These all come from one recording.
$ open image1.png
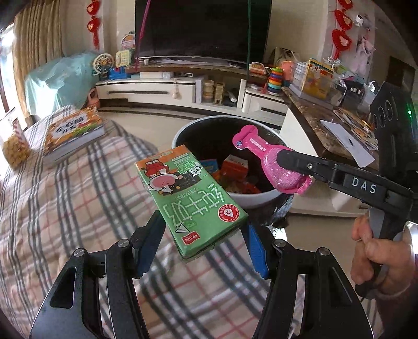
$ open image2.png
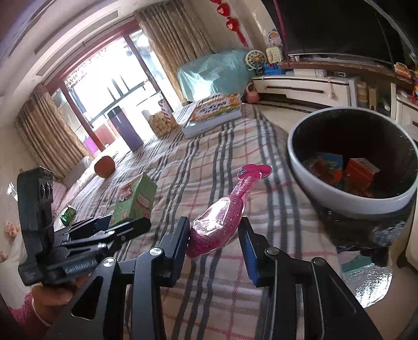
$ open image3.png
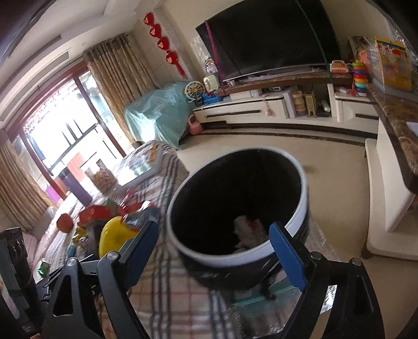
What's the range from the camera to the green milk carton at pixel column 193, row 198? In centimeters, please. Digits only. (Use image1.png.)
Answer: 10.1
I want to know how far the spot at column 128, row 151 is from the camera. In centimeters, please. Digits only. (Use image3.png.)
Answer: 244.0
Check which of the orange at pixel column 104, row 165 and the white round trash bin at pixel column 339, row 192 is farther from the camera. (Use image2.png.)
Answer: orange
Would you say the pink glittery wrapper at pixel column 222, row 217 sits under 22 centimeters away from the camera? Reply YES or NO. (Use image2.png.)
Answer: YES
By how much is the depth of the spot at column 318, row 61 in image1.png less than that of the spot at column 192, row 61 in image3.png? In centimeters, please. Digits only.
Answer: 115.2
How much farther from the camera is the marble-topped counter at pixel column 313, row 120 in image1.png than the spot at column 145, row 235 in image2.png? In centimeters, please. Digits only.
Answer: 29.1
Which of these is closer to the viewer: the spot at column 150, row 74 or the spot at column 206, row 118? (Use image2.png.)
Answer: spot at column 206, row 118
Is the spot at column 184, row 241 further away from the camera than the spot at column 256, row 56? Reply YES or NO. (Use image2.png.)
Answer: NO
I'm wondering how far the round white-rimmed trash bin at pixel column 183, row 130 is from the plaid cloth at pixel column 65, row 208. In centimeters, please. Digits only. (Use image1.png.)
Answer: 23.1
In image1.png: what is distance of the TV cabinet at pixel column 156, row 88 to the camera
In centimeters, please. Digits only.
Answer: 123.9
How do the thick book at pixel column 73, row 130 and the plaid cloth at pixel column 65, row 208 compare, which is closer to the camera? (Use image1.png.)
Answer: plaid cloth
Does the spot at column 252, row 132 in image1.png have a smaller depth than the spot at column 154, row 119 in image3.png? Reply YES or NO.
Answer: YES
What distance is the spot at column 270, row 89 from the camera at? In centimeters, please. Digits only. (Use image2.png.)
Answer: 144.2
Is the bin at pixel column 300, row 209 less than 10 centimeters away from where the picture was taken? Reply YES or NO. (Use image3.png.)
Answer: NO
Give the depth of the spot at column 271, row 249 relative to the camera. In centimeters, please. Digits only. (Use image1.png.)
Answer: 7.0
